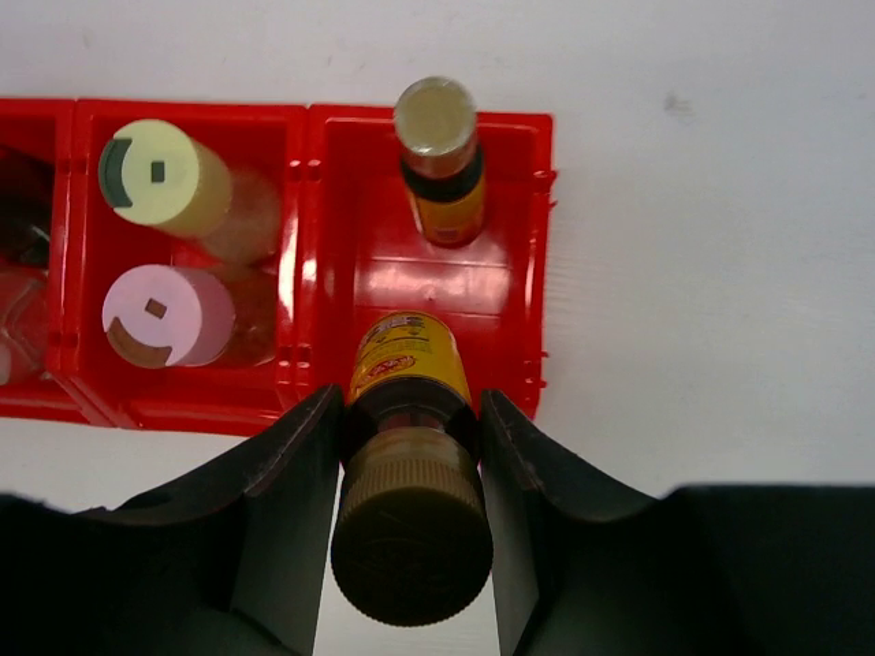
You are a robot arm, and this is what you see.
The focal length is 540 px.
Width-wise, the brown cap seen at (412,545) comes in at 26 millimeters.
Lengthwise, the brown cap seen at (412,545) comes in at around 37 millimeters.
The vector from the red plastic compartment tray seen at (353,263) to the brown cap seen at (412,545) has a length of 251 millimeters.
